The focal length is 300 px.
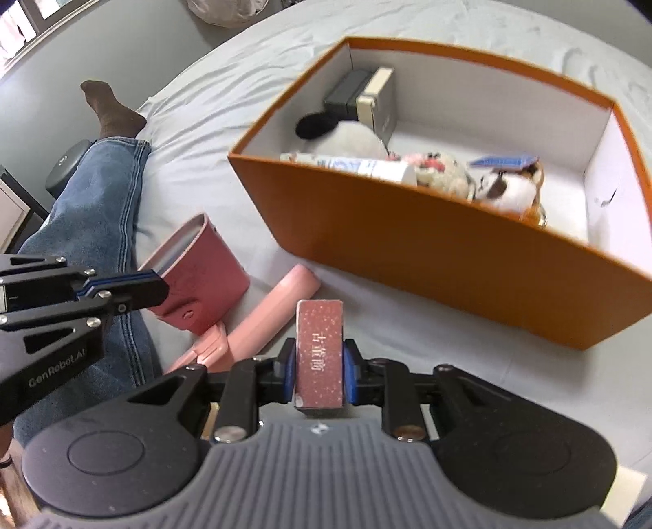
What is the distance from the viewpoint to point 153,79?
1.130 m

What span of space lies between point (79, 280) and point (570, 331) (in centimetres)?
31.9

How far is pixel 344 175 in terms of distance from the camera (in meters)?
0.156

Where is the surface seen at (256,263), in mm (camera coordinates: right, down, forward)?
(-60, -12, 283)

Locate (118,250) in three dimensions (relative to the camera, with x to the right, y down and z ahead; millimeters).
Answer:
(-212, -28, 272)

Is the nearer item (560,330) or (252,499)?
(252,499)

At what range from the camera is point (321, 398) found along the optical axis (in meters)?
0.125

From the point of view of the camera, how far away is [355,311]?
0.799 ft

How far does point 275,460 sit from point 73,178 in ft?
1.585

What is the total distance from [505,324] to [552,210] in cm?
13.9

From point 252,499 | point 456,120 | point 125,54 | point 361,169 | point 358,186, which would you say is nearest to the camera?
point 252,499

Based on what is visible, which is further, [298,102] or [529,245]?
[298,102]

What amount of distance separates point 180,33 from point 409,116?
156.4 centimetres

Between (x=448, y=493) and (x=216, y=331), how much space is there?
0.733ft

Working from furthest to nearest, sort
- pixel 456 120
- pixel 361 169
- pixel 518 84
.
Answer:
1. pixel 456 120
2. pixel 518 84
3. pixel 361 169

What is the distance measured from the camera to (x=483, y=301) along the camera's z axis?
19.4cm

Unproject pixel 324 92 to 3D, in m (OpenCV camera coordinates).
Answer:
(0.004, -0.178, 0.259)

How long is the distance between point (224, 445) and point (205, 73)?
734 millimetres

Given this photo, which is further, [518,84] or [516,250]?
[518,84]

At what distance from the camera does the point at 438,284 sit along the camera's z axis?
20.6cm

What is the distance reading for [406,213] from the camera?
158mm

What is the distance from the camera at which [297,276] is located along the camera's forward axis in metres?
0.243

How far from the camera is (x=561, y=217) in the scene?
0.234 meters
